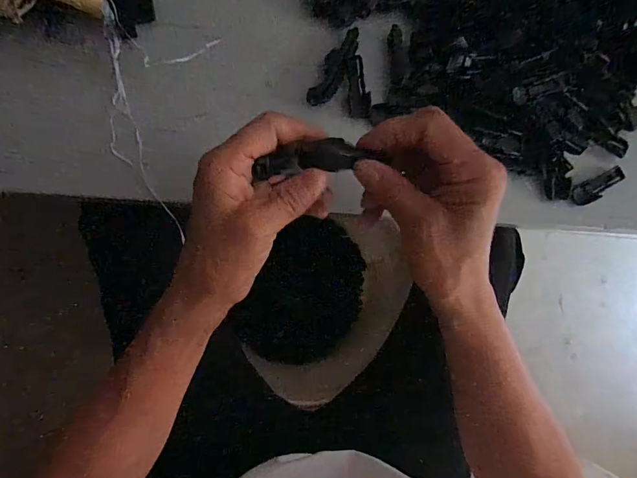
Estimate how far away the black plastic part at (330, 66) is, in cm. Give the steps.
Edge pixels: (355, 26), (314, 105)
True span ~ 7.3 cm
Span in pixels = sqrt((355 - 314)**2 + (105 - 26)**2) = 89 px
Focal length ~ 390 px
Distance = focal length * true span / span in pixels = 390 * 7.3 / 89 = 32.0 cm
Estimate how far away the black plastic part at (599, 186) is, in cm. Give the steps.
Edge pixels: (569, 200), (624, 174)
True span ~ 5.1 cm
Span in pixels = sqrt((624 - 569)**2 + (200 - 174)**2) = 61 px
Distance = focal length * true span / span in pixels = 390 * 5.1 / 61 = 32.6 cm
